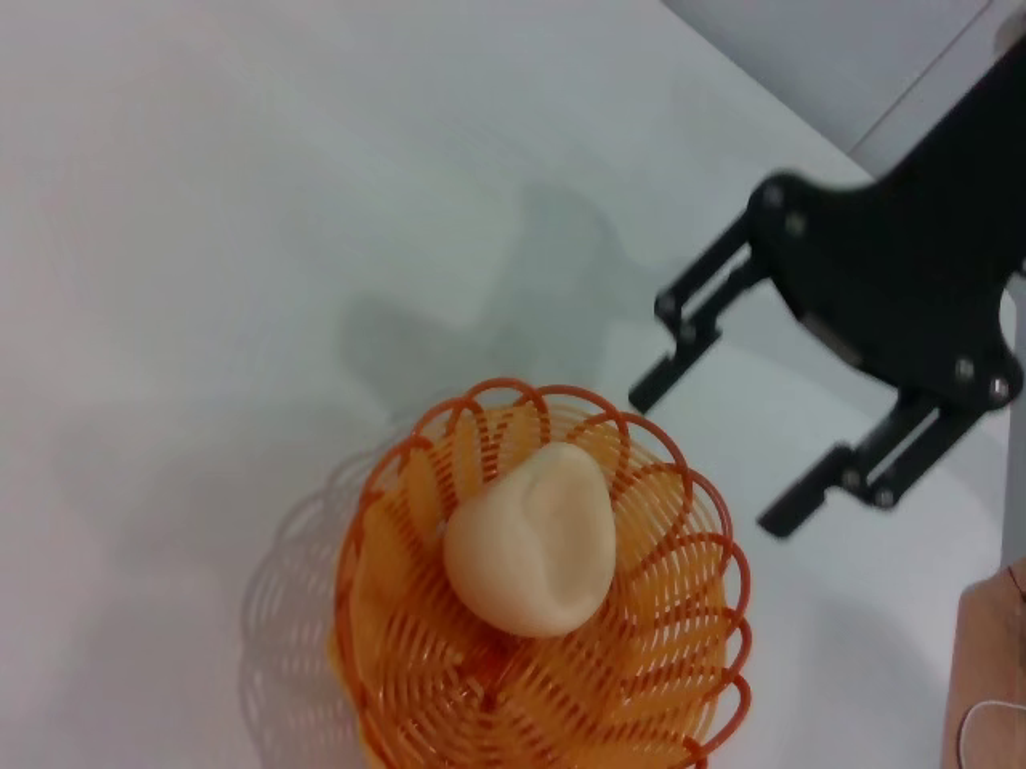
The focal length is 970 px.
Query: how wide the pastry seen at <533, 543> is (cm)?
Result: About 6.2cm.
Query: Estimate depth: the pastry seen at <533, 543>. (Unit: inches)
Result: About 12.4in.
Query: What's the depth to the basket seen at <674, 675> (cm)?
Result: About 32.8cm.
